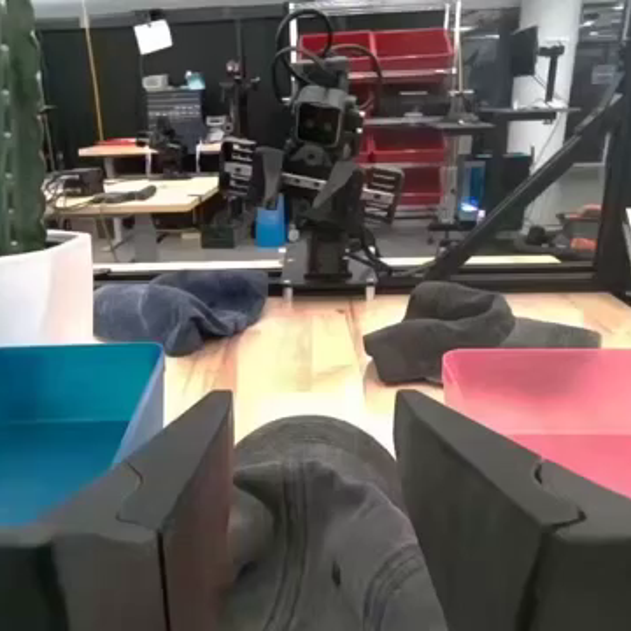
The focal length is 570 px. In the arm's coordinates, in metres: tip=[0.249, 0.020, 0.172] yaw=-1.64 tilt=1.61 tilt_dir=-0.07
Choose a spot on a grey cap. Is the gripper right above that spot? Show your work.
Grey cap: pixel (314, 510)
Where the gripper would land: below the picture
Offset right in the picture ≈ 0.011 m
Offset up in the picture ≈ 0.156 m
Picture right, in the arm's axes = (cos(yaw), sin(yaw)) = (cos(-1.64), sin(-1.64)) = (-0.069, -0.998)
Picture up, in the arm's axes = (-sin(yaw), cos(yaw)) = (0.998, -0.069)
Move = offset right × picture right + offset up × picture up = 0.011 × (-0.069, -0.998) + 0.156 × (0.998, -0.069) = (0.155, -0.022) m
Target = tip + move = (0.249, 0.020) + (0.155, -0.022) = (0.404, -0.002) m
Length of the move = √(0.155² + (-0.022)²) = 0.157 m
Lined up (within 0.02 m)? 0.157 ≥ 0.02, so no
